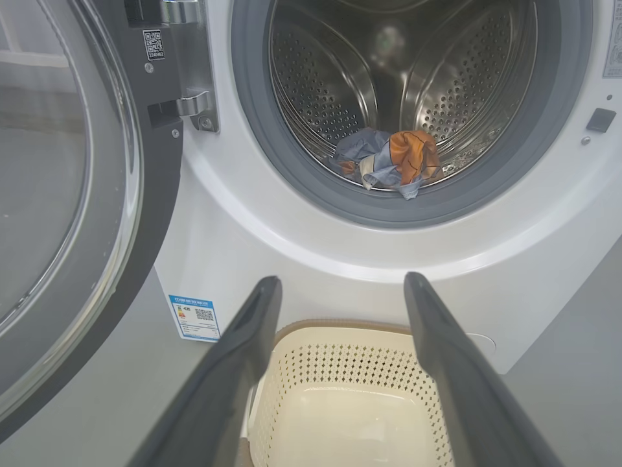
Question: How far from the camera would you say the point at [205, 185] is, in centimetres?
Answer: 35.8

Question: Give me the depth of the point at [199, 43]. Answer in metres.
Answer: 0.279

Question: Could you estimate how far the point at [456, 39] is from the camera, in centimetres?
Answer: 48.2

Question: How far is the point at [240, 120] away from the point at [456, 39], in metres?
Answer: 0.408

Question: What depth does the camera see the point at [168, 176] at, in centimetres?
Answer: 29.5

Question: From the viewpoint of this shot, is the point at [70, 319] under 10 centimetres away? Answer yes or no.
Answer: no

